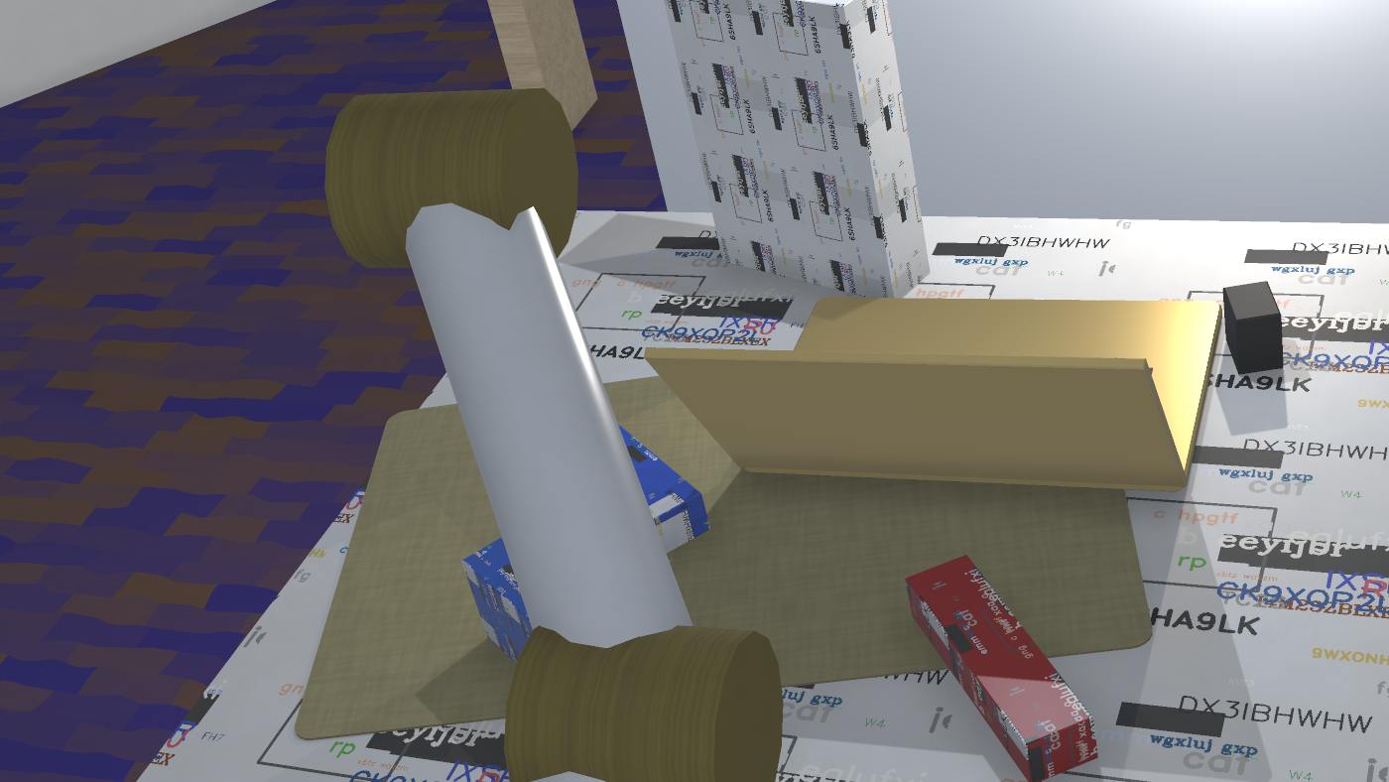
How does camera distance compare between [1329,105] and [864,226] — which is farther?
[1329,105]

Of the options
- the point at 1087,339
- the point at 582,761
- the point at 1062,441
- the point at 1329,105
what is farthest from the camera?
the point at 1329,105

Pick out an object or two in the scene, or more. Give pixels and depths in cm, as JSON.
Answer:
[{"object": "block", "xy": [1253, 327], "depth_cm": 154.1}]

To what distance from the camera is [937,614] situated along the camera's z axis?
1354mm

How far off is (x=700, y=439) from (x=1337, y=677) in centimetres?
56.0

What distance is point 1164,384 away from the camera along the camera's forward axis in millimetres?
1554

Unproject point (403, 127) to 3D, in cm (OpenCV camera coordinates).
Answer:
(-13.0, -11.8, 89.0)

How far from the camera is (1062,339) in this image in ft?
5.350

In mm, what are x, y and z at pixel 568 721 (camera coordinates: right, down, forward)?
(-49, 129, 775)

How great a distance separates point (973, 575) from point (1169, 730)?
0.175 metres

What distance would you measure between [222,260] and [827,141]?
193.9 cm

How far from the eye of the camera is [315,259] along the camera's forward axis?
10.928 ft

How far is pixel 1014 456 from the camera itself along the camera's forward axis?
1460mm

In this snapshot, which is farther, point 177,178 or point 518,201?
point 177,178

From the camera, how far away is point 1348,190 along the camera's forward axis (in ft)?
6.370

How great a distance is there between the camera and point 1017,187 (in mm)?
2074

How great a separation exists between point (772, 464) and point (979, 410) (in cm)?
23.2

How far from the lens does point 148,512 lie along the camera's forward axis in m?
2.815
